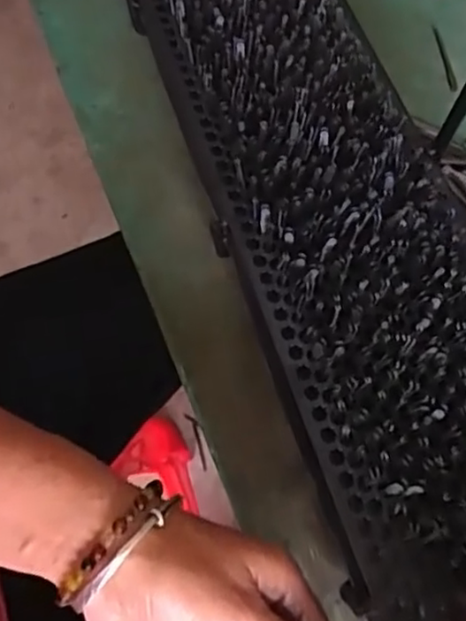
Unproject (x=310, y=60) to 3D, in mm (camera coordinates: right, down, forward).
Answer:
(52, -168, 398)

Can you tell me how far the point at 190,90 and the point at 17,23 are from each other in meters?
1.178

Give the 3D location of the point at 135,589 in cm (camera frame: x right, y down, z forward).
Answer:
(-3.7, 10.7, 27.8)

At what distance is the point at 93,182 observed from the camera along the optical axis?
1.197 meters

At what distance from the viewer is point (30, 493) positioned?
29.2 cm

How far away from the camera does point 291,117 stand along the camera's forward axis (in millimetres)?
385

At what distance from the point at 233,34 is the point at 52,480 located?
0.294 meters

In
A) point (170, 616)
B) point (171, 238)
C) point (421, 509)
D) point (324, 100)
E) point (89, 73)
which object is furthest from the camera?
point (89, 73)

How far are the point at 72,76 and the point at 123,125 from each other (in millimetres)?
69

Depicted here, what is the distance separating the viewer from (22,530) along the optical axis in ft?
0.973

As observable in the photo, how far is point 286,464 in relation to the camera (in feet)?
1.326

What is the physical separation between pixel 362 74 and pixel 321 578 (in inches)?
12.16

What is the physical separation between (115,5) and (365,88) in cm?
25.1

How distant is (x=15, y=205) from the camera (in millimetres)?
1180

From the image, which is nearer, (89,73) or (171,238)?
(171,238)

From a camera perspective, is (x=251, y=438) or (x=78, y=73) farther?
(x=78, y=73)

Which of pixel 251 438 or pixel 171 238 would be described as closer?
pixel 251 438

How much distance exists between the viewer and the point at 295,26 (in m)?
0.409

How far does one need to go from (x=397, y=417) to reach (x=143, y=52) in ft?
1.162

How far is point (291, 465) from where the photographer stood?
0.404 m

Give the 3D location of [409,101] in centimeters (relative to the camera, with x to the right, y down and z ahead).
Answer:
(14.6, -17.4, 49.1)

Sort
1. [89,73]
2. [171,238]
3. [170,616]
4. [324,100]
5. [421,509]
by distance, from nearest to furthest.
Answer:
[170,616], [421,509], [324,100], [171,238], [89,73]

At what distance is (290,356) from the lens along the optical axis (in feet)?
1.200
